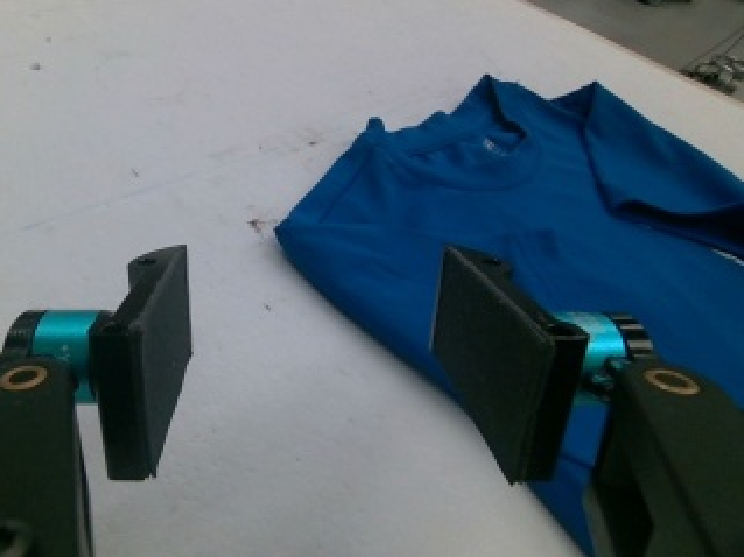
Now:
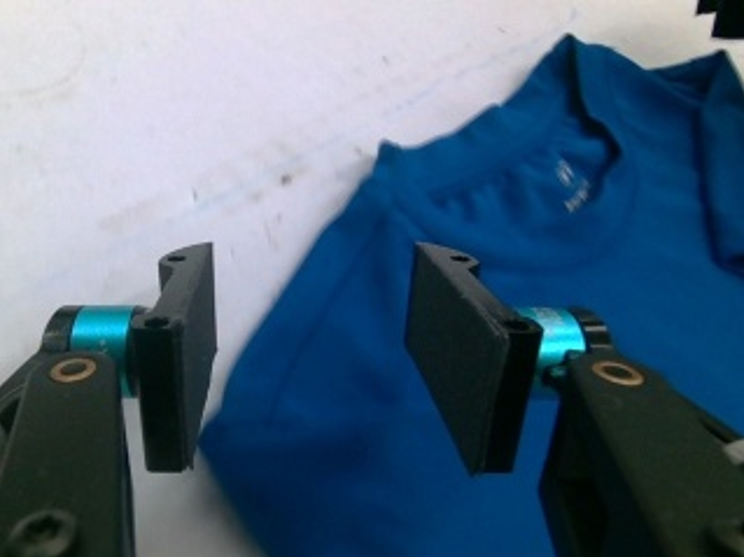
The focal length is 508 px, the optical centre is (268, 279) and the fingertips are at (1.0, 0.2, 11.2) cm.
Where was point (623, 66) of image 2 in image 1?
[528, 95]
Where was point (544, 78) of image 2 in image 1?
[474, 100]
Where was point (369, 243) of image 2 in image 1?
[365, 165]
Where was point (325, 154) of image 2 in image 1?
[335, 134]
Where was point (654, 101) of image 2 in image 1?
[552, 117]
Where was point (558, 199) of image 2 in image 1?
[485, 157]
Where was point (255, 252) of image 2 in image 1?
[297, 172]
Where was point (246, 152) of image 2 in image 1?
[287, 130]
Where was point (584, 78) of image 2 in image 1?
[500, 99]
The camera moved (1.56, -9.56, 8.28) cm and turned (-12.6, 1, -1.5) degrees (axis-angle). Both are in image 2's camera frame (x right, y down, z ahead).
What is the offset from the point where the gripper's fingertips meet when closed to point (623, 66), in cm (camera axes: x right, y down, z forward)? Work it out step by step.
In image 1: (528, 95)
Lens distortion: small
Without the rotation = (528, 95) rotated by (12.6, -1, 1.5) degrees = (552, -34)
Shift in y = -34 - 66 = -100 px
Pixels from centre = -34 - 279 = -313 px
Depth = (focal length * move down - pixels from centre * move ahead) / shift = (508 * (-9.56) - (-313) * 8.28) / (-100) = (-4856.48 - (-2591.64)) / (-100) = -2264.84 / (-100) = 22.6 cm
Right of the camera ≈ 16.0 cm
Down from the camera ≈ -9.7 cm
From the fingertips = (right, down, depth) - fingertips = (16.0, -9.7, 22.6) - (1.0, 0.2, 11.2) = (15.0, -9.9, 11.4) cm
Between the fingers? no
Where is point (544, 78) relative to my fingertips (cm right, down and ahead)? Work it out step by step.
In image 1: (474, 100)
Lens distortion: small
Without the rotation = (474, 100) rotated by (12.6, -1, 1.5) degrees = (492, -30)
Shift in y = -30 - 78 = -108 px
Pixels from centre = -30 - 279 = -309 px
Depth = (focal length * move down - pixels from centre * move ahead) / shift = (508 * (-9.56) - (-309) * 8.28) / (-108) = (-4856.48 - (-2558.52)) / (-108) = -2297.96 / (-108) = 21.3 cm
Right of the camera ≈ 11.7 cm
Down from the camera ≈ -8.6 cm
From the fingertips = (right, down, depth) - fingertips = (11.7, -8.6, 21.3) - (1.0, 0.2, 11.2) = (10.7, -8.8, 10.1) cm
Between the fingers? no
